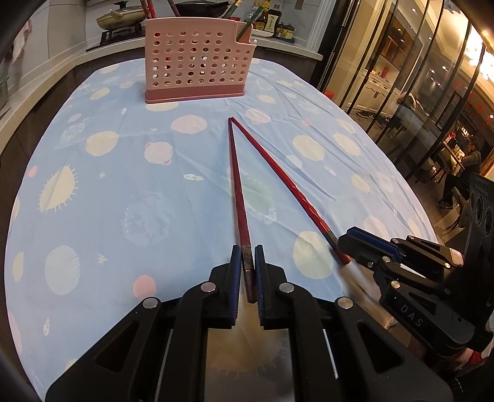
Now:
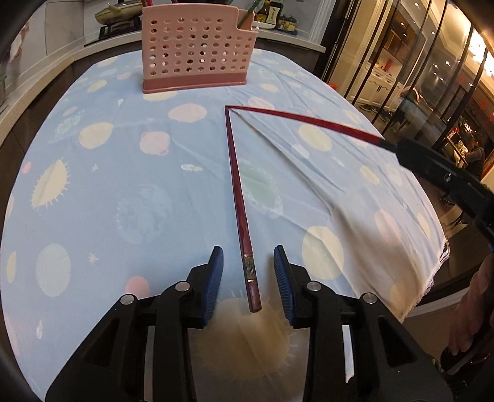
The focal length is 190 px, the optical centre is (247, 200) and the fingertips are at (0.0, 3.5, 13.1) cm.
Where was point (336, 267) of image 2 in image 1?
[325, 268]
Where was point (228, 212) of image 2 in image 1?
[228, 218]
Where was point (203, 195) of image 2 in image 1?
[205, 203]
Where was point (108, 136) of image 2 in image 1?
[114, 145]
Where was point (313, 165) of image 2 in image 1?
[306, 175]
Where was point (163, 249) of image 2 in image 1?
[169, 251]
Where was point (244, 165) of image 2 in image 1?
[242, 175]
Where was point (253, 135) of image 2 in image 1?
[250, 146]
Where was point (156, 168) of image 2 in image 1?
[161, 177]
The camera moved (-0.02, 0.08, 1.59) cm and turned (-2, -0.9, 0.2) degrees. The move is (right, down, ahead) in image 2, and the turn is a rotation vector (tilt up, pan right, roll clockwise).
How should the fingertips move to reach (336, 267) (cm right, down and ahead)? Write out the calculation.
Same point in image 1: (325, 268)
Lens distortion: too large to triangulate
Depth by eye ≈ 13.8 cm
Right of the camera ≈ 7.4 cm
Down from the camera ≈ 5.5 cm
From the fingertips = (right, down, depth) - fingertips = (7.4, 5.5, 13.8) - (0.0, 3.5, 13.1) = (7.4, 2.0, 0.7) cm
Would closing now pinch that exact spot? no
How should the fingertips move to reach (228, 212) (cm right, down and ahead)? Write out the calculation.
Same point in image 1: (228, 218)
Lens distortion: small
Corrected for the turn = (228, 218) rotated by (2, 0.9, -0.2) degrees = (231, 211)
Parallax in x = 231 - 228 = 3 px, too small to triangulate
Depth by eye ≈ 14.8 cm
Right of the camera = (x - centre x) · depth / focal length = (228 - 247) · 14.8 / 190 = -1.5 cm
Down from the camera = (y - centre y) · depth / focal length = (212 - 200) · 14.8 / 190 = 0.9 cm
From the fingertips = (right, down, depth) - fingertips = (-1.5, 0.9, 14.8) - (0.0, 3.5, 13.1) = (-1.5, -2.6, 1.7) cm
Would closing now pinch that exact spot? no
